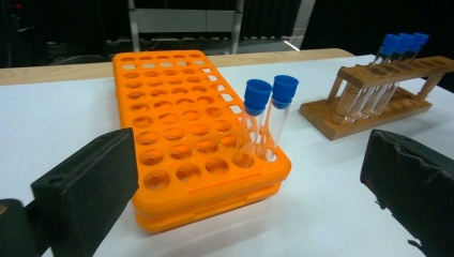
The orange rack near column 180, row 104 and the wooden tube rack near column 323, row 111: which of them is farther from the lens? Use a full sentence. Comparing the orange rack near column 180, row 104 with the wooden tube rack near column 323, row 111, the object at greater depth is the wooden tube rack.
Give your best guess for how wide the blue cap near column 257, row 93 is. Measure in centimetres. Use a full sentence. The width across the blue cap near column 257, row 93 works out to 1.5 centimetres.
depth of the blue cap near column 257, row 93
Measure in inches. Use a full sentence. The depth of the blue cap near column 257, row 93 is 5.5 inches.
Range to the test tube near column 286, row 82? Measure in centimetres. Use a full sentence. The test tube near column 286, row 82 has a depth from the camera of 15.3 centimetres.
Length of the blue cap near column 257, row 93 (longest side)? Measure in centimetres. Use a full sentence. The estimated length of the blue cap near column 257, row 93 is 2.2 centimetres.
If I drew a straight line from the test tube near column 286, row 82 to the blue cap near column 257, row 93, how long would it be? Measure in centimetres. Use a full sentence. The real-world distance between the test tube near column 286, row 82 and the blue cap near column 257, row 93 is approximately 2.6 centimetres.
